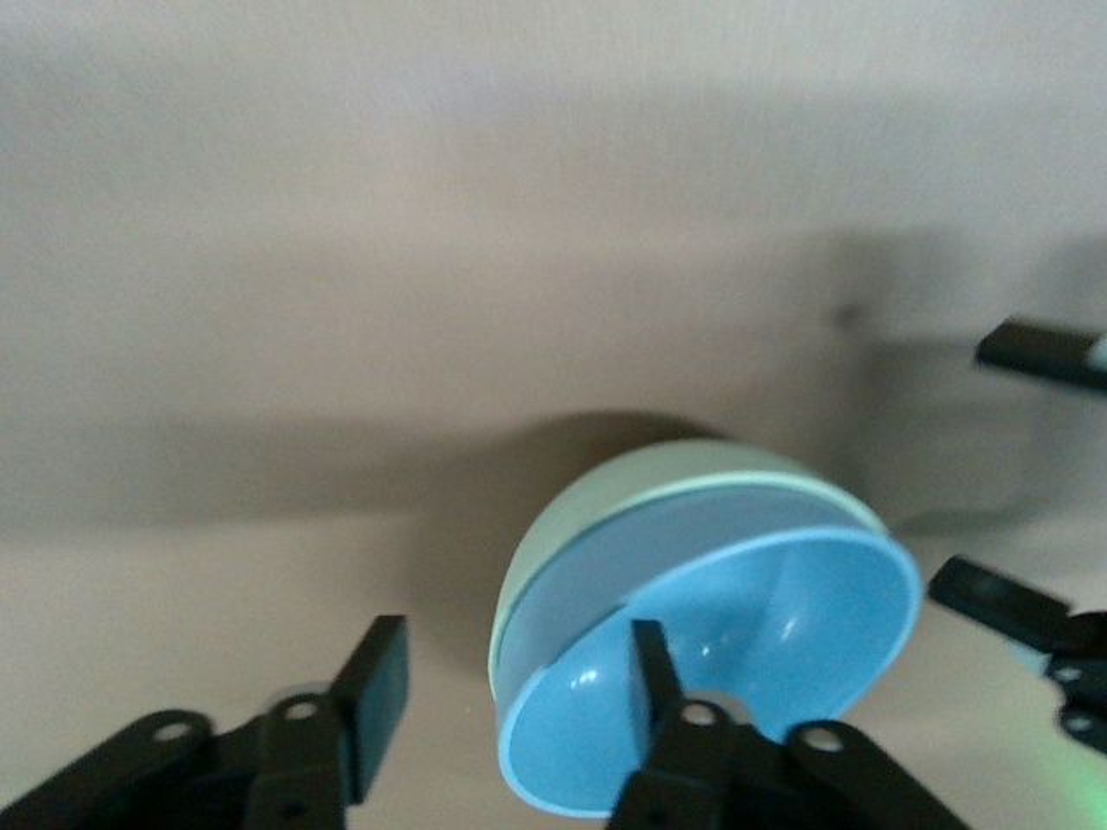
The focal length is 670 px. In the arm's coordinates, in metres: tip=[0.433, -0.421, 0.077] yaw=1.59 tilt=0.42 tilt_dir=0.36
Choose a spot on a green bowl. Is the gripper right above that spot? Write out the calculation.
Green bowl: at (564, 514)
Going straight down, the gripper lands at: (512, 641)
Gap right in the image ≈ 0.018 m
Gap up in the image ≈ 0.017 m
Image right, in the arm's axes = (cos(yaw), sin(yaw)) = (cos(1.59), sin(1.59)) = (-0.019, 1.000)
Image up, in the arm's axes = (-sin(yaw), cos(yaw)) = (-1.000, -0.019)
Move = gap right * image right + gap up * image up = 0.018 * (-0.019, 1.000) + 0.017 * (-1.000, -0.019) = (-0.017, 0.018) m
Target = tip + move = (0.433, -0.421) + (-0.017, 0.018) = (0.416, -0.403) m
Length of the move = sqrt((-0.017)^2 + 0.018^2) = 0.025 m
Lined up (within 0.02 m)? 0.025 >= 0.02, so no
